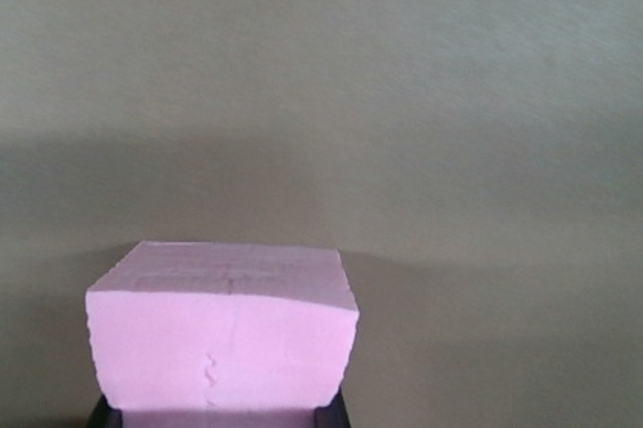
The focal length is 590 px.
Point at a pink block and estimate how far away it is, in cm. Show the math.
Pixel: (198, 326)
Edge pixels: (90, 326), (354, 326)
Apparent span = 354 - 90 = 264 px
Physical span ≈ 5.9 cm
Depth = focal length × physical span / apparent span = 590 × 5.9 / 264 = 13.2 cm
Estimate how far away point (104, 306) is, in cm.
13.0
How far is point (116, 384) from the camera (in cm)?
13.5
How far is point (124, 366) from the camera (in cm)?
13.3
